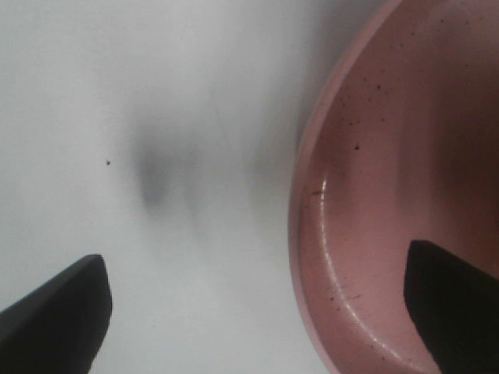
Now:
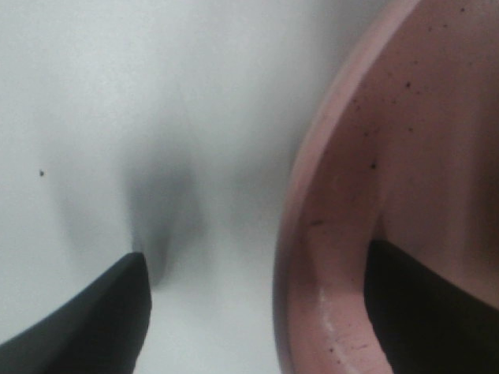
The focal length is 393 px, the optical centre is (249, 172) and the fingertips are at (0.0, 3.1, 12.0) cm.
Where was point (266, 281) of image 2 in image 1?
[283, 240]
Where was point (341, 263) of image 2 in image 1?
[337, 225]
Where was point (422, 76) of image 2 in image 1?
[389, 80]
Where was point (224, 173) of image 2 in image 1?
[247, 162]
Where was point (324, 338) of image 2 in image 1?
[327, 289]
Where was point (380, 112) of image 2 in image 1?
[360, 107]
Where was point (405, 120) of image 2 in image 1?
[378, 113]
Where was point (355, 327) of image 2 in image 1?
[349, 279]
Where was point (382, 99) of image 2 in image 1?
[361, 97]
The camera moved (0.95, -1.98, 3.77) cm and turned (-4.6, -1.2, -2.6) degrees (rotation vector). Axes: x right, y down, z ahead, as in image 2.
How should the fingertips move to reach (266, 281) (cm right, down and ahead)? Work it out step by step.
In image 1: (283, 240)
Lens distortion: small
Corrected for the turn = (283, 240) rotated by (4.6, 1.2, 2.6) degrees = (289, 210)
Disparity in y = 210 - 281 = -71 px
Pixels from centre = 210 - 172 = 38 px
Depth = (focal length * move down - pixels from centre * move ahead) / disparity = (393 * (-1.98) - 38 * 3.77) / (-71) = (-778.14 - 143.26) / (-71) = -921.4 / (-71) = 13.0 cm
Right of the camera = (x - centre x) * depth / focal length = (266 - 249) * 13.0 / 393 = 0.6 cm
Down from the camera = (y - centre y) * depth / focal length = (281 - 172) * 13.0 / 393 = 3.6 cm
Offset = (right, down, depth) - fingertips = (0.6, 3.6, 13.0) - (0.0, 3.1, 12.0) = (0.6, 0.5, 1.0) cm
Would closing now pinch that exact spot? maybe
